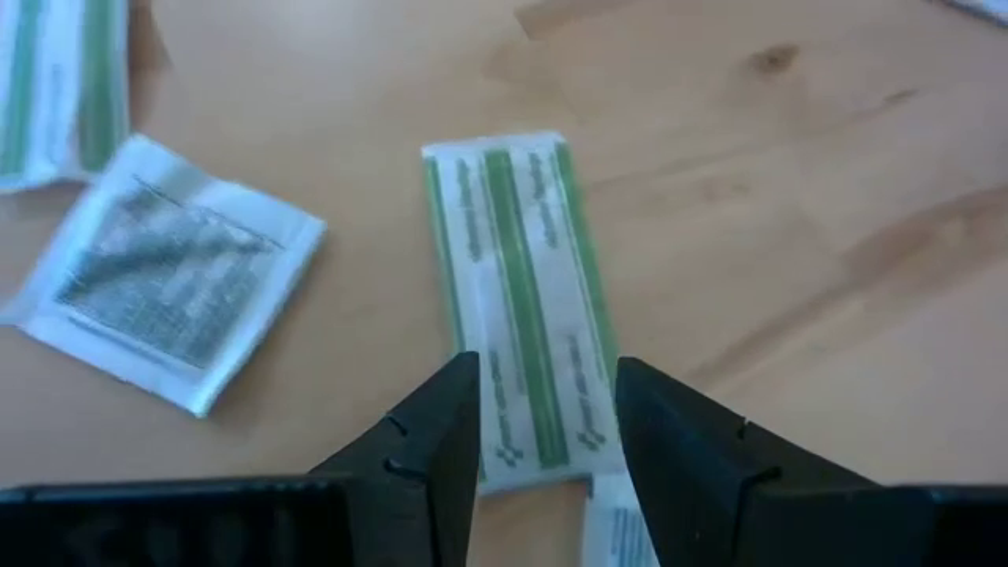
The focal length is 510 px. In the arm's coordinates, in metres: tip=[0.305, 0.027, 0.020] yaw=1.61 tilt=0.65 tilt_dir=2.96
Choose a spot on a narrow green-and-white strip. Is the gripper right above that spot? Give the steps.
Narrow green-and-white strip: at (520, 300)
Where the gripper would land: (538, 384)
Gap right in the image ≈ -0.004 m
Gap up in the image ≈ 0.021 m
Image right, in the arm's axes = (cos(yaw), sin(yaw)) = (cos(1.61), sin(1.61)) = (-0.039, 0.999)
Image up, in the arm's axes = (-sin(yaw), cos(yaw)) = (-0.999, -0.039)
Move = gap right × image right + gap up × image up = -0.004 × (-0.039, 0.999) + 0.021 × (-0.999, -0.039) = (-0.021, -0.005) m
New position = tip + move = (0.305, 0.027) + (-0.021, -0.005) = (0.284, 0.022) m
Length of the move = √((-0.021)² + (-0.005)²) = 0.022 m
Lined up (within 0.02 m)? 0.022 ≥ 0.02, so no
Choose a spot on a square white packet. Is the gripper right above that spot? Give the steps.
Square white packet: at (166, 276)
Where the gripper would land: (538, 384)
Gap right in the image ≈ -0.091 m
Gap up in the image ≈ 0.026 m
Image right, in the arm's axes = (cos(yaw), sin(yaw)) = (cos(1.61), sin(1.61)) = (-0.039, 0.999)
Image up, in the arm's axes = (-sin(yaw), cos(yaw)) = (-0.999, -0.039)
Move = gap right × image right + gap up × image up = -0.091 × (-0.039, 0.999) + 0.026 × (-0.999, -0.039) = (-0.022, -0.092) m
New position = tip + move = (0.305, 0.027) + (-0.022, -0.092) = (0.283, -0.065) m
Length of the move = √((-0.022)² + (-0.092)²) = 0.095 m
Lined up (within 0.02 m)? 0.095 ≥ 0.02, so no
